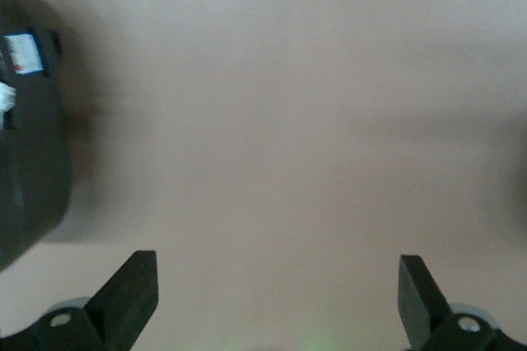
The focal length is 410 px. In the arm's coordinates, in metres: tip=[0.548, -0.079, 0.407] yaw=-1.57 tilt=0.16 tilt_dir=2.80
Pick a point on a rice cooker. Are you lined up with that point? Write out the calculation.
Rice cooker: at (4, 170)
Spot straight below the gripper: (312, 95)
Gap right in the image ≈ -0.331 m
Gap up in the image ≈ -0.051 m
Image right, in the arm's axes = (cos(yaw), sin(yaw)) = (cos(-1.57), sin(-1.57)) = (0.001, -1.000)
Image up, in the arm's axes = (-sin(yaw), cos(yaw)) = (1.000, 0.001)
Move = gap right × image right + gap up × image up = -0.331 × (0.001, -1.000) + (-0.051) × (1.000, 0.001) = (-0.051, 0.331) m
Goal = tip + move = (0.548, -0.079) + (-0.051, 0.331) = (0.497, 0.252) m
Length of the move = √((-0.051)² + 0.331²) = 0.335 m
Lined up (within 0.02 m)? 0.335 ≥ 0.02, so no
